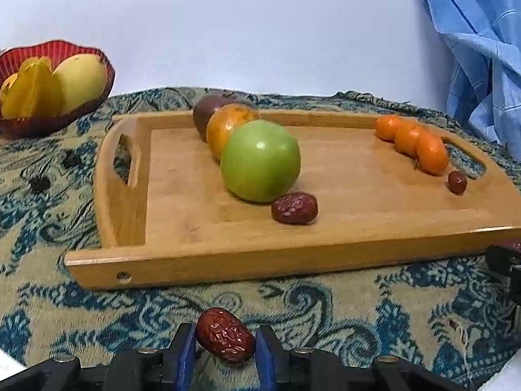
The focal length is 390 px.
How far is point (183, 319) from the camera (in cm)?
20.6
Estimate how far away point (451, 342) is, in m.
0.20
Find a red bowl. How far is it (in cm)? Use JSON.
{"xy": [44, 90], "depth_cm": 42.5}
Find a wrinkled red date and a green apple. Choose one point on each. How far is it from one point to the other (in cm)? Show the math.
Wrinkled red date: at (225, 341), depth ≈ 15.2 cm
Green apple: at (260, 160), depth ≈ 25.9 cm
Difference in the image plane ≈ 9.8 cm
Depth difference = 25.9 - 15.2 = 10.7 cm
Straight-line distance = √(difference in the image plane² + depth difference²) = √(9.8² + 10.7²) = 14.5 cm
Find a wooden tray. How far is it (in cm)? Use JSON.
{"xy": [359, 245], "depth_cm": 22.5}
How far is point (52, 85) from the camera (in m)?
0.43
